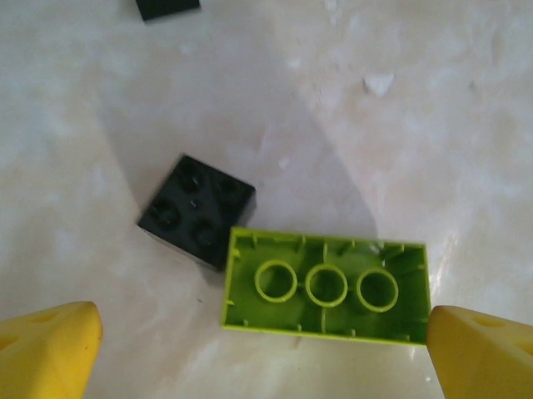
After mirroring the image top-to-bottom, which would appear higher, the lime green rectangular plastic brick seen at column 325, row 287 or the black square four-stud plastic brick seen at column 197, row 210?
the lime green rectangular plastic brick
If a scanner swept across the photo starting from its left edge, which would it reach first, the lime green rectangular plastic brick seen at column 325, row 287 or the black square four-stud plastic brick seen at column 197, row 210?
the black square four-stud plastic brick
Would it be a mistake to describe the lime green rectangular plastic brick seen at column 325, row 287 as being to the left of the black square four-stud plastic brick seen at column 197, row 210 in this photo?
yes
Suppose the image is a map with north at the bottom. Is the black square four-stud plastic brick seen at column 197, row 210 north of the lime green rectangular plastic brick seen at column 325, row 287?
no
